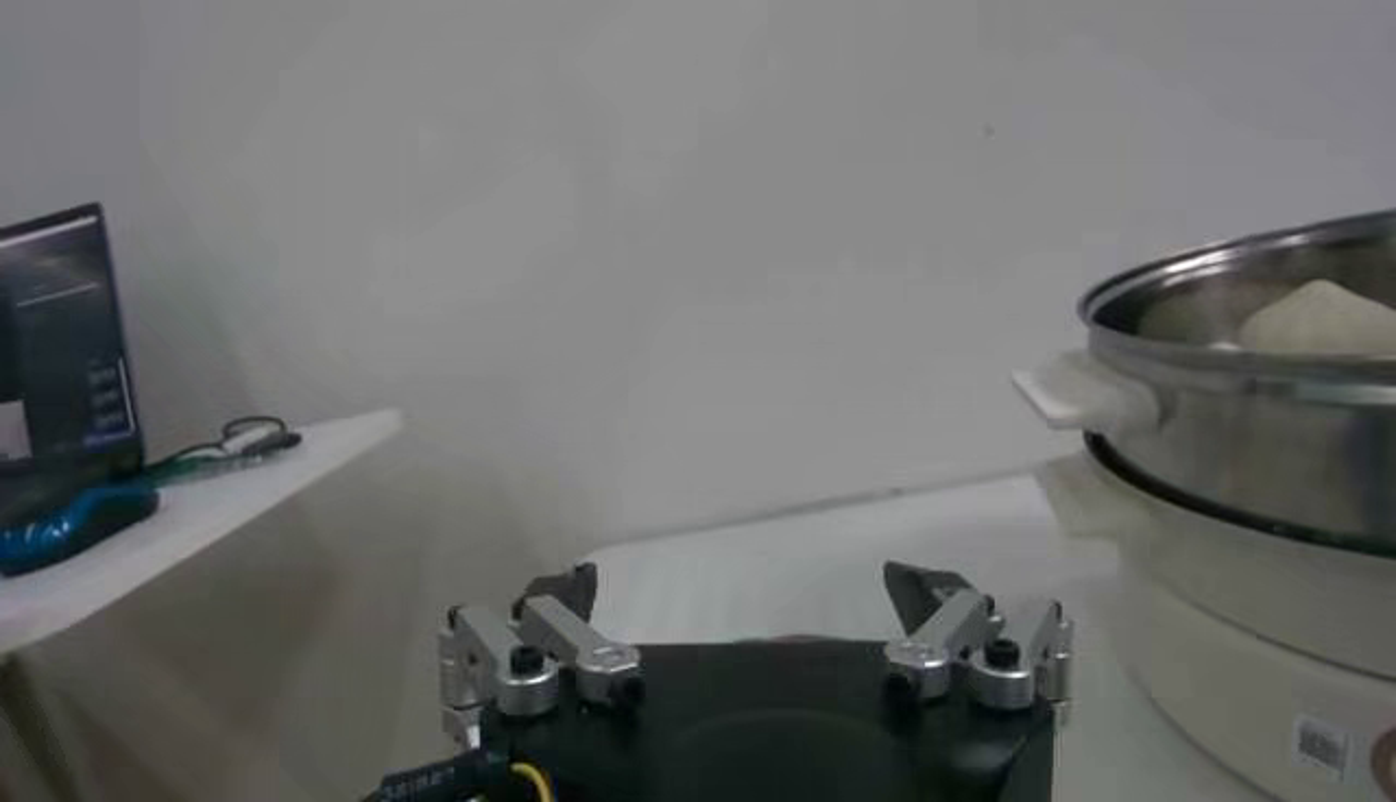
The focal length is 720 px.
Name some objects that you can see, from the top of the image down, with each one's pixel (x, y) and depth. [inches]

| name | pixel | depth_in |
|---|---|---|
| black laptop | [68, 417] | 26.9 |
| black cable | [212, 452] | 23.5 |
| white electric steamer pot | [1248, 497] | 11.0 |
| blue computer mouse | [97, 513] | 17.1 |

